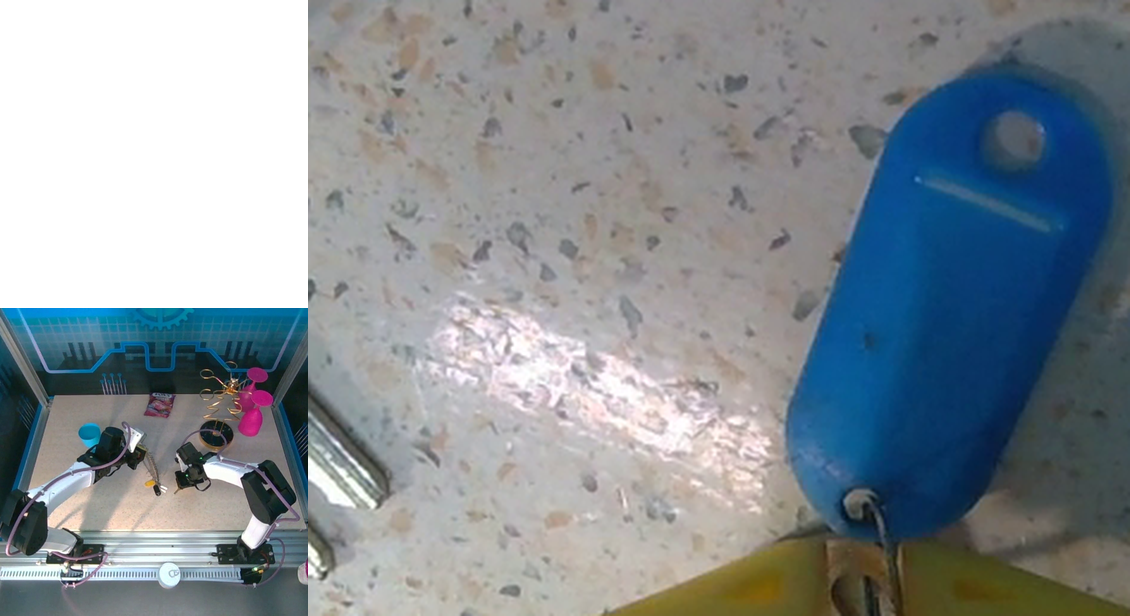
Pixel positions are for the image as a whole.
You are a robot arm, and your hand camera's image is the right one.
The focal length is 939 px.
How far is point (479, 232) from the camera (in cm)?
10.3
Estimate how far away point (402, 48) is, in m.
0.10
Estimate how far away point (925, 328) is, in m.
0.09
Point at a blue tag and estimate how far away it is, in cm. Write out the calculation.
Position in the image: (954, 280)
Edges: (841, 535), (1043, 82)
Apparent size = √((1043 - 841)² + (535 - 82)²) = 496 px
Physical size ≈ 4.9 cm
Distance = focal length · physical size / apparent size = 939 · 4.9 / 496 = 9.3 cm
